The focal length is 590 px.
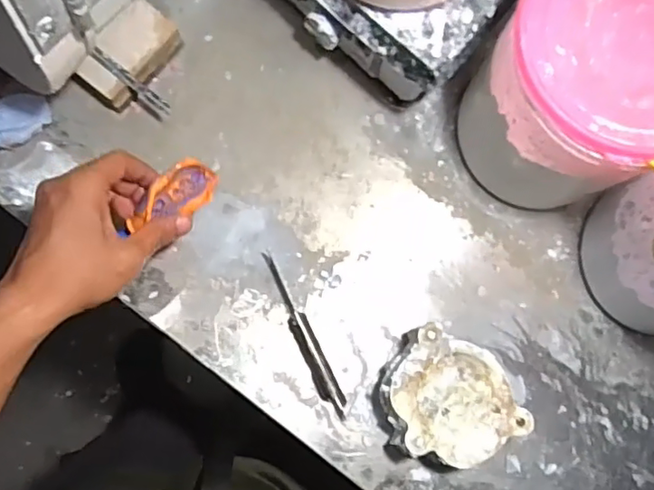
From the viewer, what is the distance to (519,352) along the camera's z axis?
522 millimetres

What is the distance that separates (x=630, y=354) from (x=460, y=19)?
32.5cm

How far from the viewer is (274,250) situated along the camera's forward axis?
20.30 inches

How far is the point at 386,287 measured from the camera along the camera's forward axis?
0.525 metres

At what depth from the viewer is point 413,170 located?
0.544 m

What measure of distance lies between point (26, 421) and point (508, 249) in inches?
46.25

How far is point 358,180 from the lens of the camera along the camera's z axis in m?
0.537

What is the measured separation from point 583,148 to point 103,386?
118.8 centimetres

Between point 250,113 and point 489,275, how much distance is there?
0.258 metres

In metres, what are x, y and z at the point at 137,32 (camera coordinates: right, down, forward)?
(-0.157, -0.174, 0.511)

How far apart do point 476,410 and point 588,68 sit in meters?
0.257

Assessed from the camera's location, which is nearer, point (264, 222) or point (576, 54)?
point (576, 54)

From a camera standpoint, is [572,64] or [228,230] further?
[228,230]

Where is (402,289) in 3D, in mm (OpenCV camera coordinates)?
(67, 41, 525)

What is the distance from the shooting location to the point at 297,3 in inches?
20.90

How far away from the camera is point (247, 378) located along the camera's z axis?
49.4 cm

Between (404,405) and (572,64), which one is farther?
(404,405)

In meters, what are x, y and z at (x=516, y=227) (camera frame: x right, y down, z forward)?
(0.172, -0.014, 0.542)

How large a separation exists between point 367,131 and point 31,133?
0.935 ft

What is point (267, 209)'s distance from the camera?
52.4cm

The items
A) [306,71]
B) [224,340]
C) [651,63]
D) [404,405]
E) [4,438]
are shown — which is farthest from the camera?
[4,438]

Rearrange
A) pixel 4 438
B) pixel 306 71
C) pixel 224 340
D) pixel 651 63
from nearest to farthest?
pixel 651 63, pixel 224 340, pixel 306 71, pixel 4 438

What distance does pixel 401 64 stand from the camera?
1.542 feet
